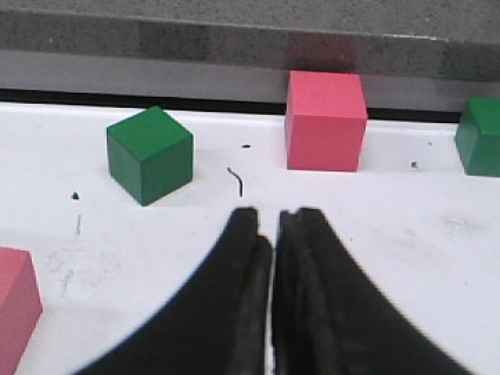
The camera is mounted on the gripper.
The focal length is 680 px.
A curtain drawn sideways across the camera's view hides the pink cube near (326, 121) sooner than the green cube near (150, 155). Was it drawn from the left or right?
right
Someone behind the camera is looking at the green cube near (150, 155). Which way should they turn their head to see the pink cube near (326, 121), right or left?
right
